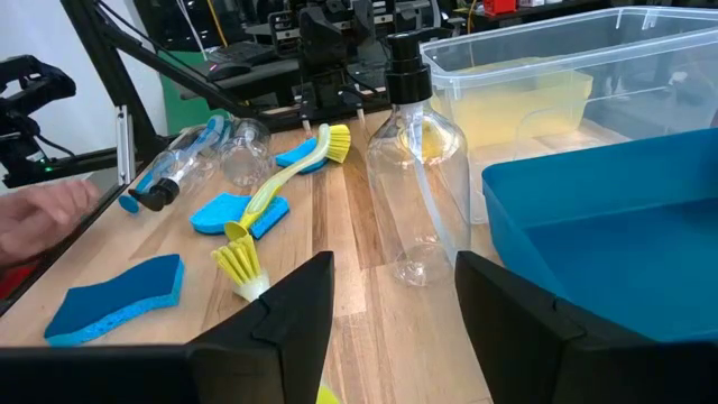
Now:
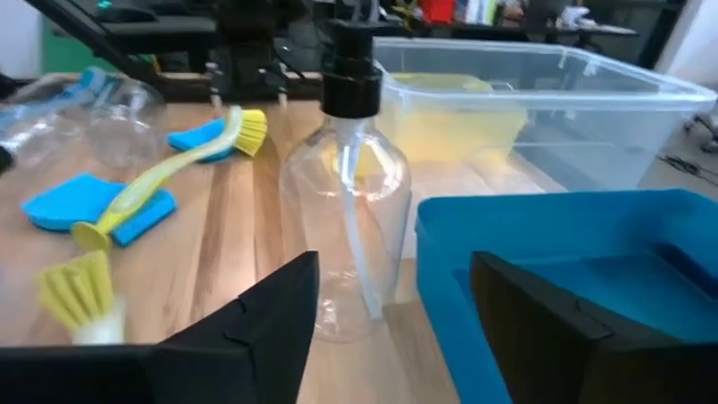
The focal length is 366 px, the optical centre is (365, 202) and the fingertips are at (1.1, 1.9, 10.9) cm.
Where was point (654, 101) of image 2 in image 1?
[714, 35]
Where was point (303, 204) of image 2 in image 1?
[383, 174]
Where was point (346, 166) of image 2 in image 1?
[412, 140]
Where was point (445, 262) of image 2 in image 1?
[515, 223]
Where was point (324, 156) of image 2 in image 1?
[395, 135]
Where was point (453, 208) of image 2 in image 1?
[514, 172]
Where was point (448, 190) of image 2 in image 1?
[511, 158]
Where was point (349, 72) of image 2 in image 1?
[404, 70]
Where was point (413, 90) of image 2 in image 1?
[462, 75]
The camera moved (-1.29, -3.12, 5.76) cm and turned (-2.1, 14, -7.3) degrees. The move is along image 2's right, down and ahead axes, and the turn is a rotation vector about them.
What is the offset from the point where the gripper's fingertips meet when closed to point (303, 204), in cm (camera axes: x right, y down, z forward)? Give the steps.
Same point in image 1: (383, 174)
Lens distortion: small
Without the rotation = (383, 174) rotated by (2.1, -14, 7.3) degrees = (297, 157)
Disparity in y = 157 − 204 = -47 px
Pixels from centre = 157 − 202 = -45 px
Depth = (focal length × move down − pixels from centre × move ahead) / disparity = (366 × (-3.12) − (-45) × 5.76) / (-47) = (-1141.92 − (-259.2)) / (-47) = -882.72 / (-47) = 18.8 cm
Right of the camera = (x − centre x) × depth / focal length = (303 − 365) × 18.8 / 366 = -3.2 cm
Down from the camera = (y − centre y) × depth / focal length = (204 − 202) × 18.8 / 366 = 0.1 cm
From the fingertips = (right, down, depth) − fingertips = (-3.2, 0.1, 18.8) − (1.1, 1.9, 10.9) = (-4.3, -1.8, 7.9) cm
Would closing now pinch that exact spot? no
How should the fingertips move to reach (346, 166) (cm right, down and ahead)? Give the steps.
Same point in image 1: (412, 140)
Lens distortion: small
Without the rotation = (412, 140) rotated by (2.1, -14, 7.3) degrees = (331, 127)
Disparity in y = 127 − 166 = -39 px
Pixels from centre = 127 − 202 = -75 px
Depth = (focal length × move down − pixels from centre × move ahead) / disparity = (366 × (-3.12) − (-75) × 5.76) / (-39) = (-1141.92 − (-432)) / (-39) = -709.92 / (-39) = 18.2 cm
Right of the camera = (x − centre x) × depth / focal length = (346 − 365) × 18.2 / 366 = -0.9 cm
Down from the camera = (y − centre y) × depth / focal length = (166 − 202) × 18.2 / 366 = -1.8 cm
From the fingertips = (right, down, depth) − fingertips = (-0.9, -1.8, 18.2) − (1.1, 1.9, 10.9) = (-2.0, -3.7, 7.3) cm
Would closing now pinch that exact spot? no
